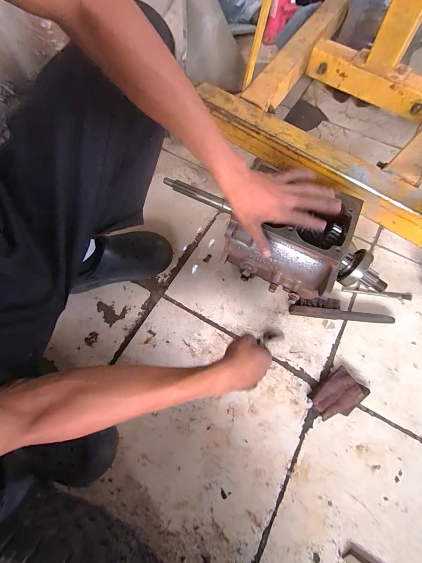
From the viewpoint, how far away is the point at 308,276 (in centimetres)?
47.2

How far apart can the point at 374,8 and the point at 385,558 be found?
53.25 inches

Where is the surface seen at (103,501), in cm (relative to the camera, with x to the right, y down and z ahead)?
(-18.7, 38.5, 46.0)

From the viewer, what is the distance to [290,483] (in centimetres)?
48.4

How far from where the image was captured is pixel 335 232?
0.483 m

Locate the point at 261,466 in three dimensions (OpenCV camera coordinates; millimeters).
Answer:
(93, 343, 489)

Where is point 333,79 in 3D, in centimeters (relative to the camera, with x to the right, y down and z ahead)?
(37.5, -61.8, 80.7)

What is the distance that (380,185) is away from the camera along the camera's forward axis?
1.853 feet

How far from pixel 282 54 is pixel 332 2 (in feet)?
1.177

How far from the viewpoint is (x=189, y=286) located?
639 millimetres

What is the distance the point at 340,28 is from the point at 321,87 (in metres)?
0.154

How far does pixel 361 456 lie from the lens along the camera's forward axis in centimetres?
50.1

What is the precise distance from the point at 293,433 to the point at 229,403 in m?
0.136

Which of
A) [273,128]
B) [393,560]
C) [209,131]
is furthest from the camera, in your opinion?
[273,128]

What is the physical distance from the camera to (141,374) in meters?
0.339

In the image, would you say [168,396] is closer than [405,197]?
Yes

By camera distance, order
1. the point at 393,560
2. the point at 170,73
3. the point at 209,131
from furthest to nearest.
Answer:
the point at 393,560 > the point at 209,131 > the point at 170,73

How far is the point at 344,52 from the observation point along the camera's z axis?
2.541 feet

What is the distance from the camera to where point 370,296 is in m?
0.631

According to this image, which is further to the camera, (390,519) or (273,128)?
(273,128)

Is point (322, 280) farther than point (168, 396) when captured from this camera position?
Yes

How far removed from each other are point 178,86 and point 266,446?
0.593 metres

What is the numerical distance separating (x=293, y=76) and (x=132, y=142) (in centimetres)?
62.4
